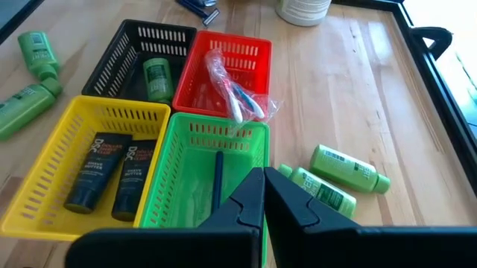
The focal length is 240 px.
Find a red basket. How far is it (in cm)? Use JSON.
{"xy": [247, 51], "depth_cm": 38.0}
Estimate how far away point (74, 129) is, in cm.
27.4
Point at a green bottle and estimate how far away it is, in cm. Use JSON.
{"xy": [333, 166], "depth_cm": 30.1}
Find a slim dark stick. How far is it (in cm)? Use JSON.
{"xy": [219, 155], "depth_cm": 30.9}
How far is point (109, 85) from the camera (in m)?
0.330
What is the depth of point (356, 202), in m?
0.303
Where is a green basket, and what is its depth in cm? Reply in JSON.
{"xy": [197, 135], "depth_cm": 30.0}
